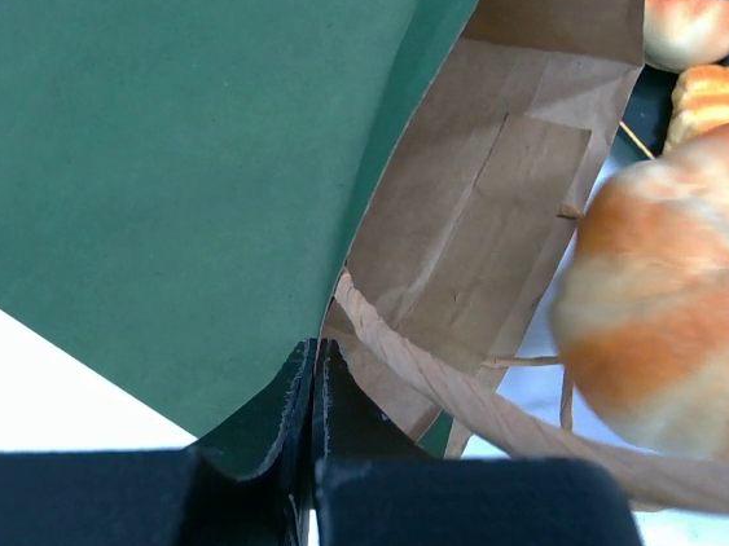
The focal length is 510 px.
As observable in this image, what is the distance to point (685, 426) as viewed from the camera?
0.13 m

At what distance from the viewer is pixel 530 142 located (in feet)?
0.77

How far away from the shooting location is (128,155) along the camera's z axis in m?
0.19

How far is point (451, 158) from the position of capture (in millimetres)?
240

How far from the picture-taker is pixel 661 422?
0.13 metres

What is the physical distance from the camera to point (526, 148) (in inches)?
9.22

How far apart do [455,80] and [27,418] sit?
12.43 inches

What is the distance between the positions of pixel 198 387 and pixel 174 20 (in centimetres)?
13.8

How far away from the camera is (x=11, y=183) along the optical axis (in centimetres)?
20.3

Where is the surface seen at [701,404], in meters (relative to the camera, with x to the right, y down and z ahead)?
(0.082, 0.032, 0.125)

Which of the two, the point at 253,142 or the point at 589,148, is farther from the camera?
the point at 589,148

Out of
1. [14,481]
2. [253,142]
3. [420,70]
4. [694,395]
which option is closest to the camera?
[14,481]

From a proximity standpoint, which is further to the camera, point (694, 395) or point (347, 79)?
point (347, 79)

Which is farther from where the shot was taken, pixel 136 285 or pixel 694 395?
pixel 136 285

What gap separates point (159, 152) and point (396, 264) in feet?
0.37

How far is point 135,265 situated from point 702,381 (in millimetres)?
180

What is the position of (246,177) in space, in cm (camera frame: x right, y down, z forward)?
(-4.1, -3.3, 17.5)

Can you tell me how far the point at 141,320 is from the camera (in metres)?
0.18

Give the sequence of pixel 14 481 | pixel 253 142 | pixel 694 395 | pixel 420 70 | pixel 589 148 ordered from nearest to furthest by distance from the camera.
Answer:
pixel 14 481 → pixel 694 395 → pixel 420 70 → pixel 253 142 → pixel 589 148

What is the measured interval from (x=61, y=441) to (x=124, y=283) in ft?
0.58

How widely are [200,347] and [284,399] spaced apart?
0.08 meters

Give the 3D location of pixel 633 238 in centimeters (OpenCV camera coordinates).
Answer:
(7.8, -1.0, 14.7)

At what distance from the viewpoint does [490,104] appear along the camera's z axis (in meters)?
0.24
